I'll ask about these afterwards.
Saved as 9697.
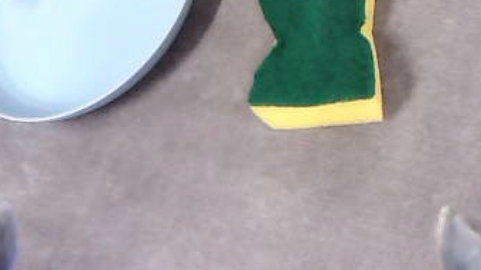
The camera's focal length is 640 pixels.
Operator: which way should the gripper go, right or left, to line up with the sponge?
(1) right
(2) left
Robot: (1)
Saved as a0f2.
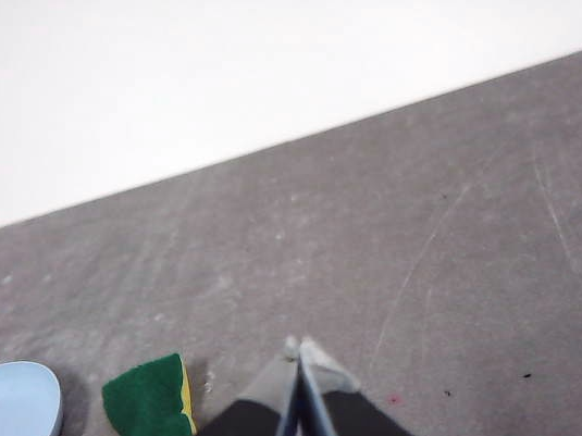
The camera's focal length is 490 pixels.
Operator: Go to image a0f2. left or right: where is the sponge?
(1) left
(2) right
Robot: (1)
